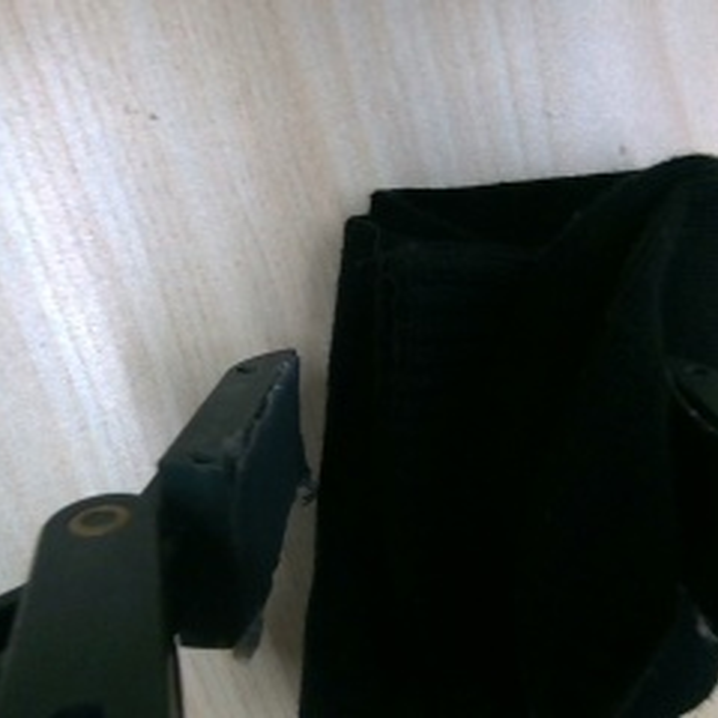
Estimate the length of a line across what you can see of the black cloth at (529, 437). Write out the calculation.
Physical size ~ 4.6 cm
Endpoints: (327, 423), (664, 448)
Apparent size = sqrt((664 - 327)**2 + (448 - 423)**2) = 338 px
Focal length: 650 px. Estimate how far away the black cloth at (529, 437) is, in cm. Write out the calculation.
Distance from the camera = focal length * physical size / apparent size = 650 * 4.6 / 338 = 8.8 cm
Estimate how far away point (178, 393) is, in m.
0.11
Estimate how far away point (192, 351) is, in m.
0.11
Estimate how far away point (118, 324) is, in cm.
10.6
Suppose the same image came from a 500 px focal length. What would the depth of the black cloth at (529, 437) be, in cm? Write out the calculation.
Distance from the camera = focal length * physical size / apparent size = 500 * 4.6 / 338 = 6.8 cm
